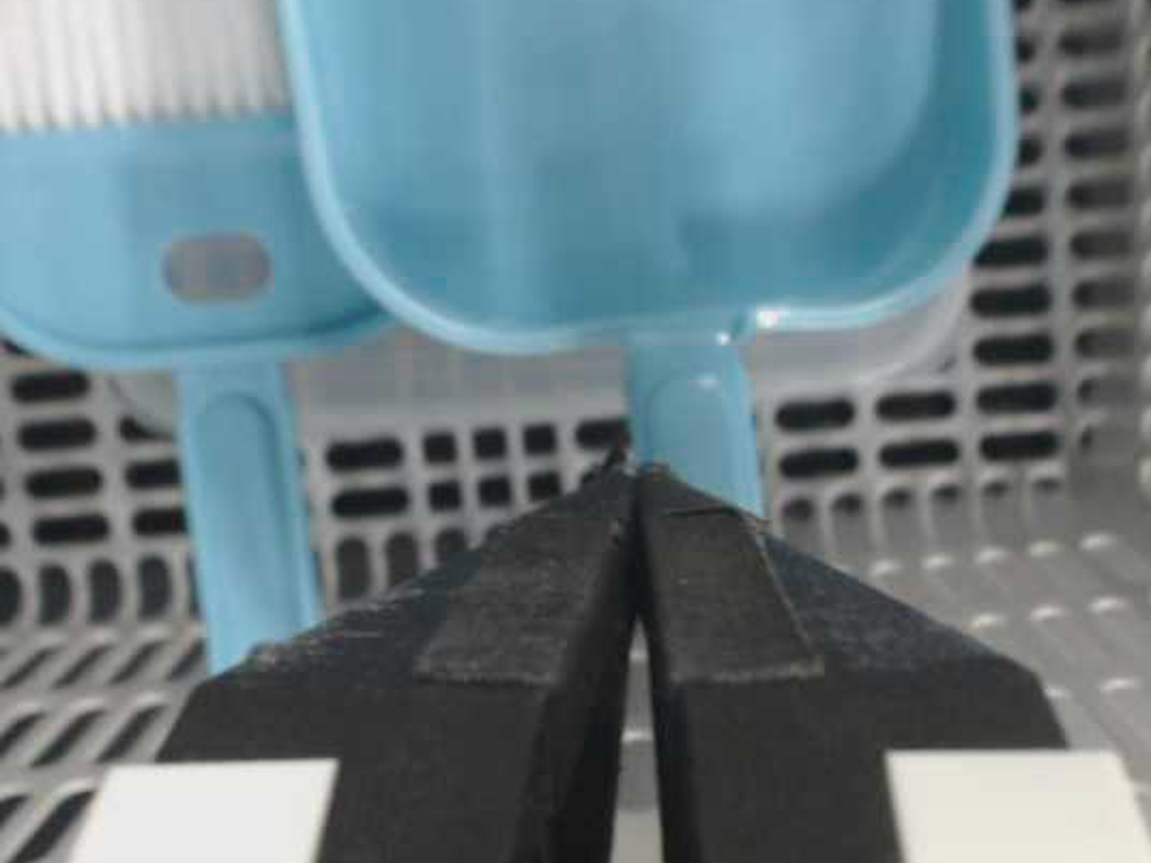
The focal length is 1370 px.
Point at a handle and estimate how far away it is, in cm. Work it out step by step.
Location: (254, 567)
Edge pixels: (192, 523), (304, 506)
Size in the image = sqrt((304 - 192)^2 + (523 - 506)^2) = 113 px
Physical size ≈ 2.4 cm
Distance from the camera = focal length * physical size / size in the image = 1370 * 2.4 / 113 = 29.1 cm
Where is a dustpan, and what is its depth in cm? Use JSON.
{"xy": [660, 147], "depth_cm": 29.1}
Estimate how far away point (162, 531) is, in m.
0.388
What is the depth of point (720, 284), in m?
0.290
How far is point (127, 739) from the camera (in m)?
0.330
